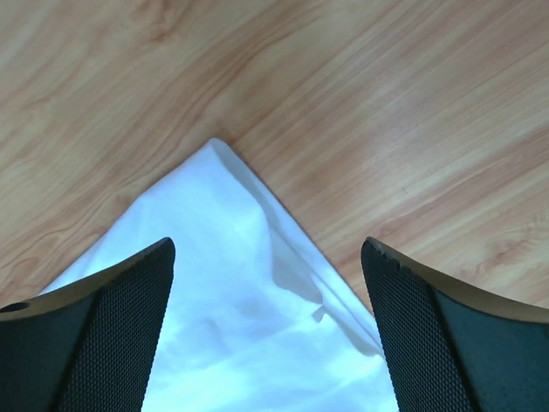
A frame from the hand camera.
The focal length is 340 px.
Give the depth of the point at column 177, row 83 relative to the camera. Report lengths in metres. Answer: Looks like 0.179 metres.
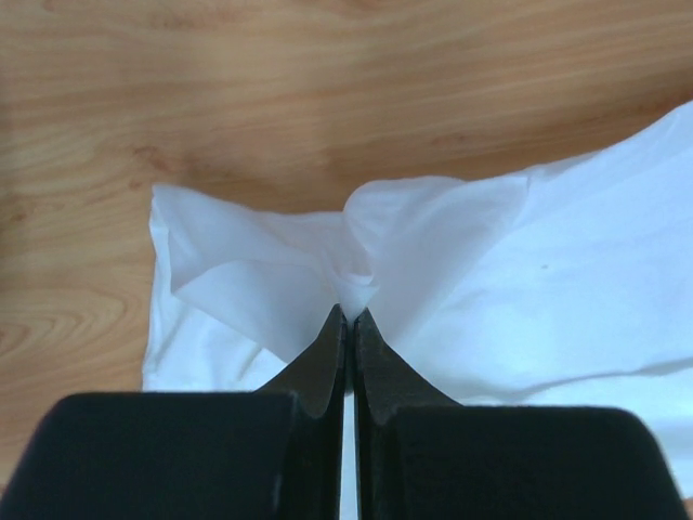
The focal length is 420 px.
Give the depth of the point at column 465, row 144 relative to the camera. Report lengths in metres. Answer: Looks like 0.266 metres.
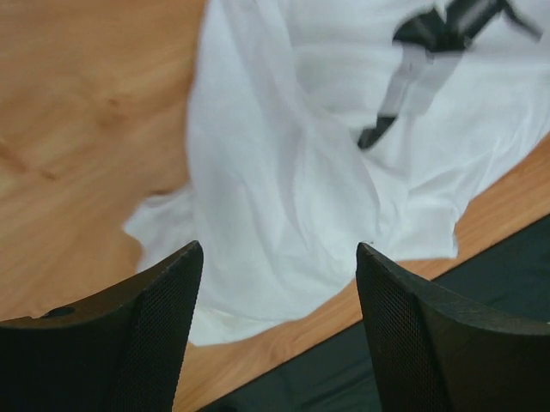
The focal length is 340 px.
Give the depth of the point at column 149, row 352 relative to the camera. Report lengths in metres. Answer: Looks like 0.090 metres.
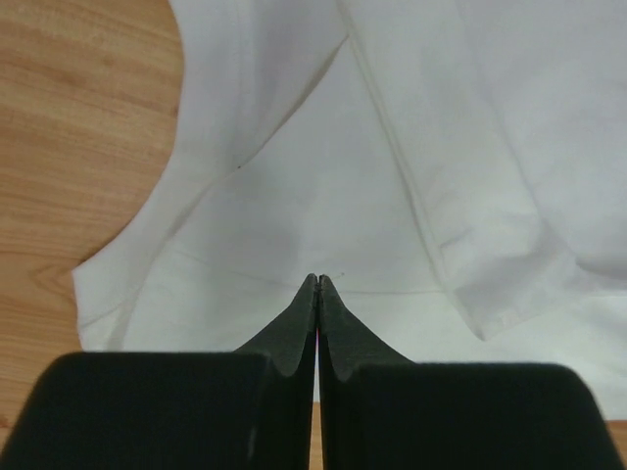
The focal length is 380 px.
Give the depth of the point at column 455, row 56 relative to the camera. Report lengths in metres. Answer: Looks like 0.170 metres.
